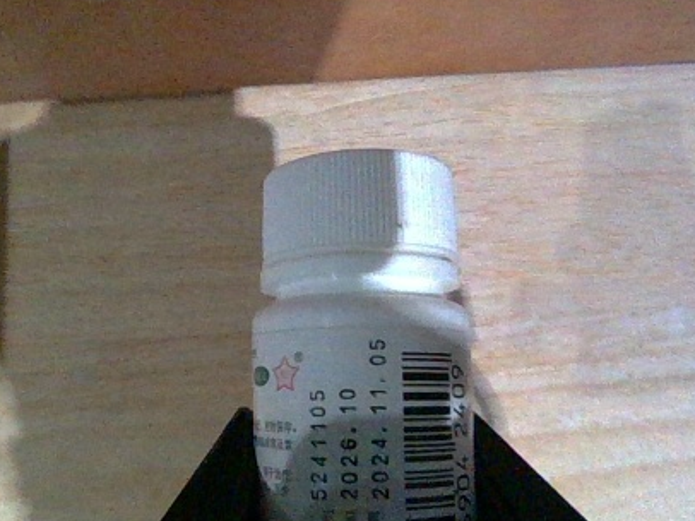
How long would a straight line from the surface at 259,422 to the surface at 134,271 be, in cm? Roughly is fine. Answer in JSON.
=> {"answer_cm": 14}
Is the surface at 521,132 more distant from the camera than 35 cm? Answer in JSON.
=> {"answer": false}
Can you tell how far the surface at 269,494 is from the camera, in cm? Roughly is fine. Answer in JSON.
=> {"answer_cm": 8}
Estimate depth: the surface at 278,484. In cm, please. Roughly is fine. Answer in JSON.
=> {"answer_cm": 8}
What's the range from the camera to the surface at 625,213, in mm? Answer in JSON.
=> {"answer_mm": 223}
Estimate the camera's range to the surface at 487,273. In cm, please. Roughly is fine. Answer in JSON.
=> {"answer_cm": 22}
